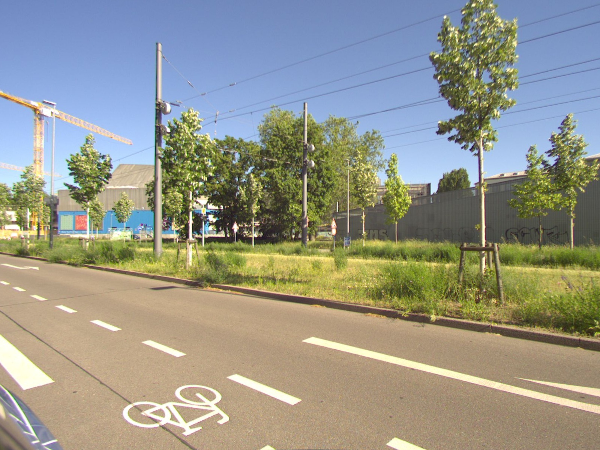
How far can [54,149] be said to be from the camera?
22.4 m

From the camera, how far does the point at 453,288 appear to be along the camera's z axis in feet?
23.9

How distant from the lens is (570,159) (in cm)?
1431

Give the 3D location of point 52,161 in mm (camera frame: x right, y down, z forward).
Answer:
(-14343, -3577, 22357)

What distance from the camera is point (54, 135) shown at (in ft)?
73.8

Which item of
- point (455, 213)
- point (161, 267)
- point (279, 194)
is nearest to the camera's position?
point (161, 267)

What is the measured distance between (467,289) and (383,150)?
5623 cm

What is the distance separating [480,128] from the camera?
6.88 m

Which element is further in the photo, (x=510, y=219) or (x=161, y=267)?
(x=510, y=219)

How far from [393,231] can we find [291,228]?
12.2 metres

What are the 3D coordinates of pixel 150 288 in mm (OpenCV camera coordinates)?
(-3918, 1634, 10050)

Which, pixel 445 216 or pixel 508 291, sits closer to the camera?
pixel 508 291

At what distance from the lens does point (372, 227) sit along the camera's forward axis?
45286mm

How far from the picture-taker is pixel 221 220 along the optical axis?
207 feet

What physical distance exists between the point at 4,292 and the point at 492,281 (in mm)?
11441

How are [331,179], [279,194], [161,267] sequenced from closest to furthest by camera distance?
[161,267]
[331,179]
[279,194]

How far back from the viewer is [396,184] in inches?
1390

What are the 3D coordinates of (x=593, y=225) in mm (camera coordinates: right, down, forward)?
(23825, 86, 29352)

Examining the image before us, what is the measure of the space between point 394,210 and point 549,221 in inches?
519

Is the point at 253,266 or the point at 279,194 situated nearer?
the point at 253,266

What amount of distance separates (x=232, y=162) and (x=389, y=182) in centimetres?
2995

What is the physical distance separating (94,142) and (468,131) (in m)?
19.5

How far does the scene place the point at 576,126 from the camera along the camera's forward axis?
14738 mm
